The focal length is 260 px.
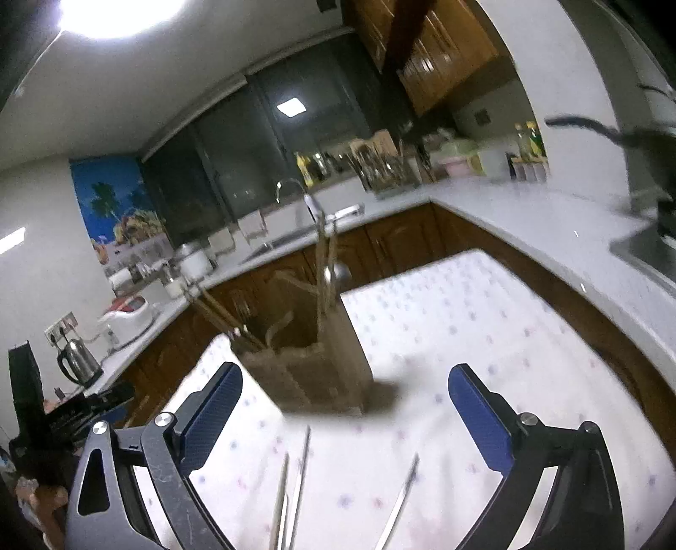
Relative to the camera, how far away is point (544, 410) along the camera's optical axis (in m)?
0.18

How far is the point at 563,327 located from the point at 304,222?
173.6 centimetres

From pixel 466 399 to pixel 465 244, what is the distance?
0.89 metres

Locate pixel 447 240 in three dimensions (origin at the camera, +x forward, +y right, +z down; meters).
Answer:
(1.157, 0.494, -0.237)

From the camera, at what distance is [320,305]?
10.98 inches

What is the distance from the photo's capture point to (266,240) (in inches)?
74.16

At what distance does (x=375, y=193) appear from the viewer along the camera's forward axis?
5.053 feet

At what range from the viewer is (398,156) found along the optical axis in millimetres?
1424

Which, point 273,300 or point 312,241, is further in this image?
point 312,241

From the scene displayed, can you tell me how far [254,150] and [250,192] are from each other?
0.36m

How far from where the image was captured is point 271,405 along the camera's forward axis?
0.38 metres

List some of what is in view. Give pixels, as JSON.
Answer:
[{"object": "steel kettle", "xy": [80, 360]}, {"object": "bright ceiling lamp", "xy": [113, 13]}]

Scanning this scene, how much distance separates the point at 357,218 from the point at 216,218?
4.687 feet

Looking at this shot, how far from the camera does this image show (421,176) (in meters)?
1.53

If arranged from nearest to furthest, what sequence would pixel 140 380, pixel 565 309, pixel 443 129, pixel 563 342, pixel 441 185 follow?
pixel 563 342 → pixel 565 309 → pixel 140 380 → pixel 441 185 → pixel 443 129

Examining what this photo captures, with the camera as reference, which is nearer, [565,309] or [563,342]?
[563,342]

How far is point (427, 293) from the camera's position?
1.613ft

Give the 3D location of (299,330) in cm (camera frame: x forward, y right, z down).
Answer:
(32.2, -5.5, 4.9)
